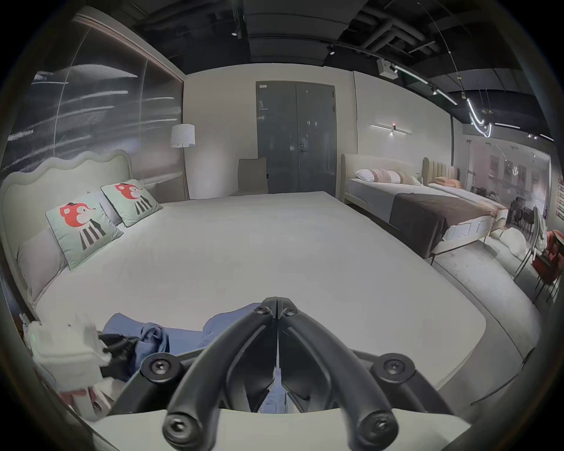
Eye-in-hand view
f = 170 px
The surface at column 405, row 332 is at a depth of 0.2 m.
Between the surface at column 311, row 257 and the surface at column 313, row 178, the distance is 2.7 m.
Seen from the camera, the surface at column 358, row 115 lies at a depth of 2.6 m.
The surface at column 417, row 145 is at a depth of 2.8 m.
